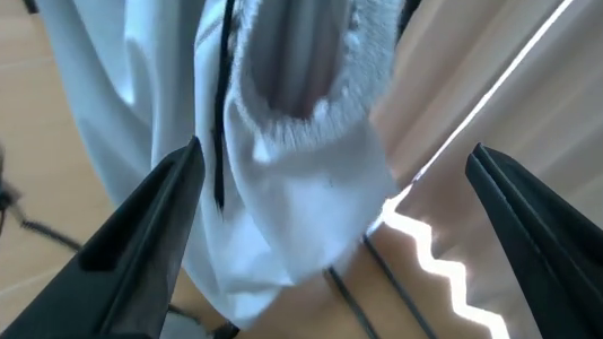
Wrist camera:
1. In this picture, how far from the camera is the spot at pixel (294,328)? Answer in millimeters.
1020
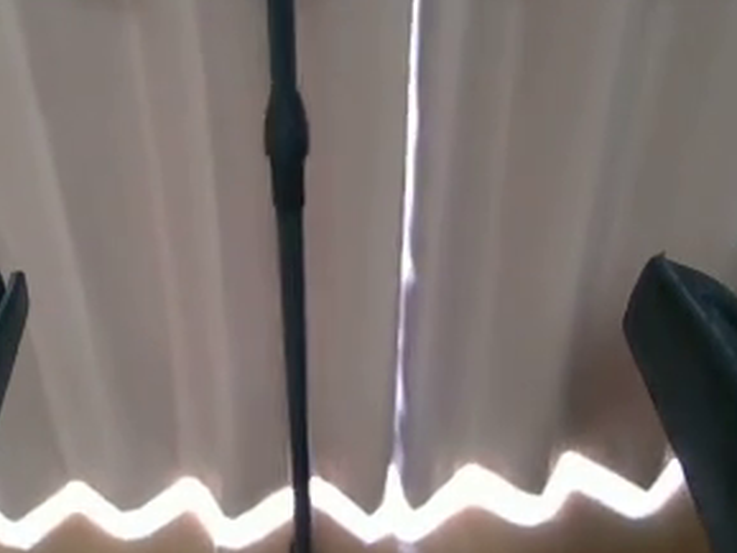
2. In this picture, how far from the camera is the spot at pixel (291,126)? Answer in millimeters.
652
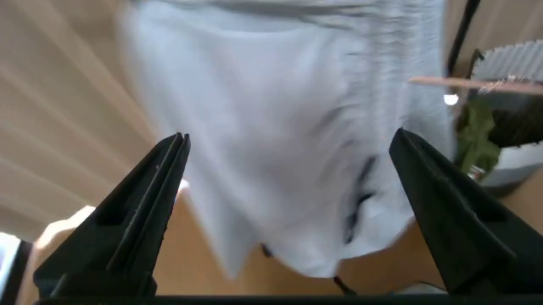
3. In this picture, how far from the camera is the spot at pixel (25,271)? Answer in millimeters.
1412
